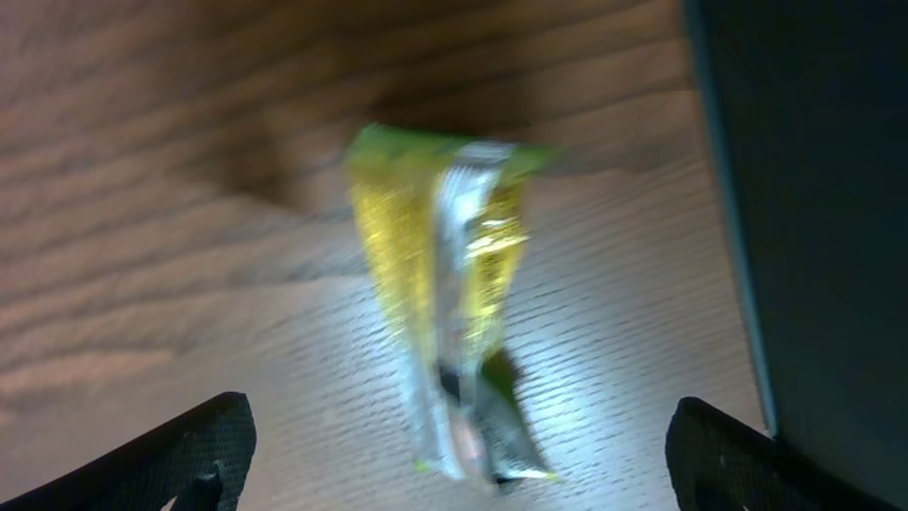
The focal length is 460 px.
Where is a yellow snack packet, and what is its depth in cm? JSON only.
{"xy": [436, 189], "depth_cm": 11.2}
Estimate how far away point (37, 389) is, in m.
0.15
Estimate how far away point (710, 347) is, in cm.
16.9
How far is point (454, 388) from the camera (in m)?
0.12
